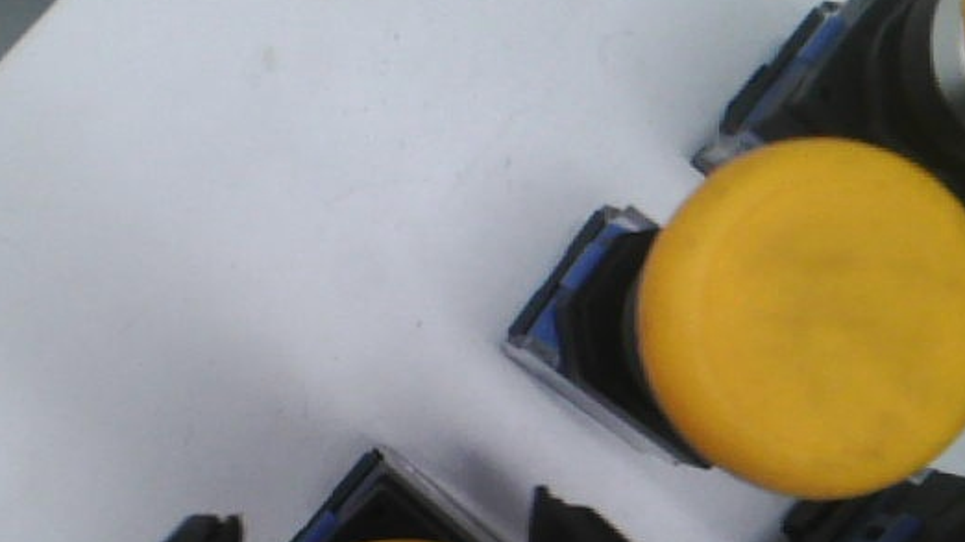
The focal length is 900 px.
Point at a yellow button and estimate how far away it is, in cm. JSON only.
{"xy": [805, 295], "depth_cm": 9.5}
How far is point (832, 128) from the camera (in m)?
0.132
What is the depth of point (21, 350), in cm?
16.7
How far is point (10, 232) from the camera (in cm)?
16.7
